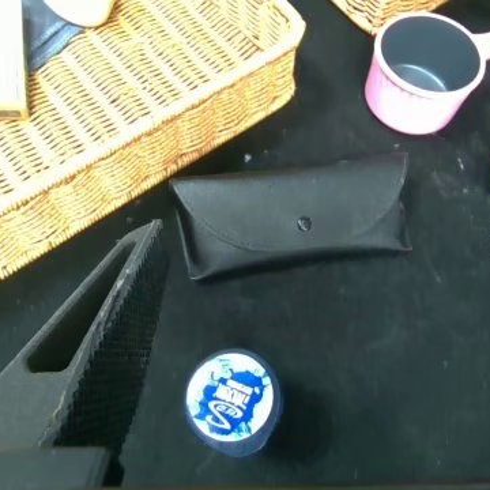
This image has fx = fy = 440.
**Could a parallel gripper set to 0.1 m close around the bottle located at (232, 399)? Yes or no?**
yes

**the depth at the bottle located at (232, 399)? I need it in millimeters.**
209 mm

